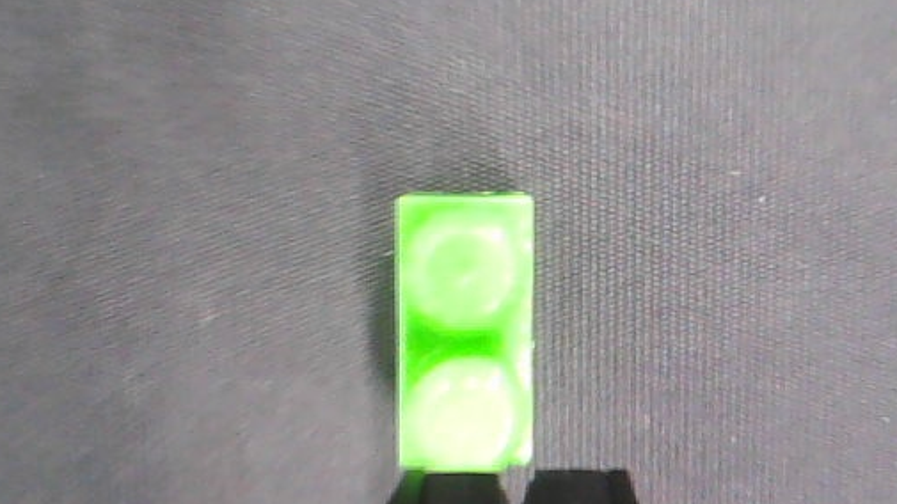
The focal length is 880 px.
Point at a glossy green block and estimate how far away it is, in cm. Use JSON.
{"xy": [462, 256], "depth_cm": 18.9}
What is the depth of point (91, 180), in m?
0.230
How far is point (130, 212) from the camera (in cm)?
23.1
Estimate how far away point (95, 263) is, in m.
0.231
